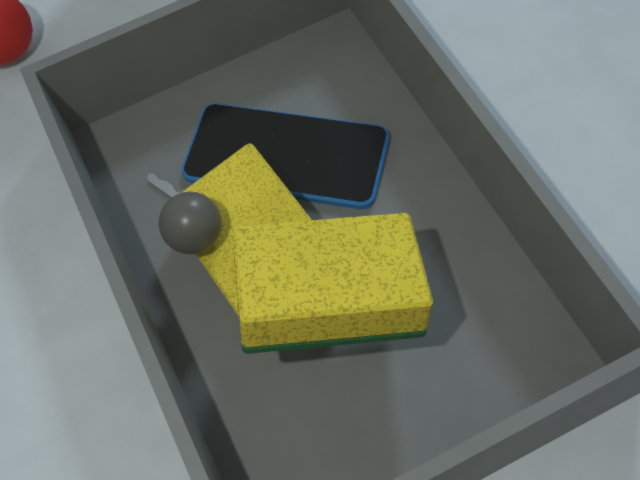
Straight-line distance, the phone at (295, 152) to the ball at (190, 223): 13 centimeters.
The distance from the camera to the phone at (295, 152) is 62 centimeters.
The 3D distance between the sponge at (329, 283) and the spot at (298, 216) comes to 8 centimeters.
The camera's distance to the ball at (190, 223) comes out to 52 centimeters.
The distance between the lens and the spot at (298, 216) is 55 centimeters.
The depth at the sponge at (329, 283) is 48 centimeters.
